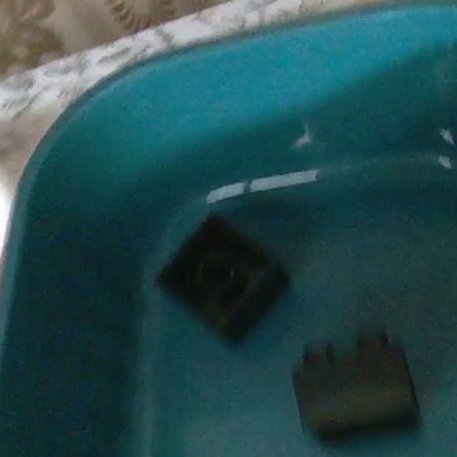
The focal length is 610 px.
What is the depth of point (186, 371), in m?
0.216
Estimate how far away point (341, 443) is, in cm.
19.1
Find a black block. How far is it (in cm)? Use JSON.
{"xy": [219, 274], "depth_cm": 19.8}
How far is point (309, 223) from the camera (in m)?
0.220
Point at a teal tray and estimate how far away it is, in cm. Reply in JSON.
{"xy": [429, 155], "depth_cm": 20.8}
